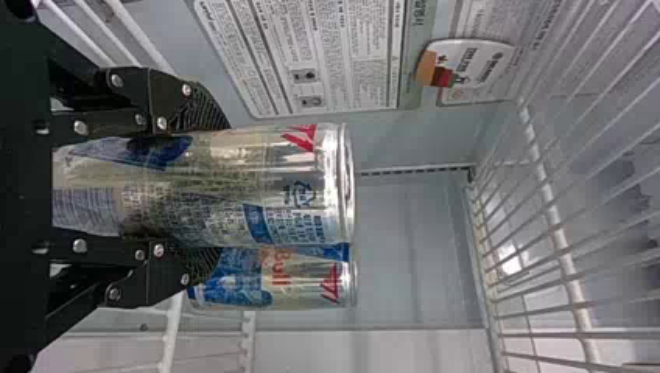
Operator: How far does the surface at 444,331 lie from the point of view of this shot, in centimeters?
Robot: 37.5cm.
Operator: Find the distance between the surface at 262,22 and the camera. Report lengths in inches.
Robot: 9.3in.
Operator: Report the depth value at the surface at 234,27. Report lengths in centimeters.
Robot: 23.9cm.
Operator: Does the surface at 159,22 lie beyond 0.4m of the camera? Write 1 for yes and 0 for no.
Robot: 0
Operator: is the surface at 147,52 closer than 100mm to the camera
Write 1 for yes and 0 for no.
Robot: 0
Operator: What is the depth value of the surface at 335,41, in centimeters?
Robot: 25.1cm.
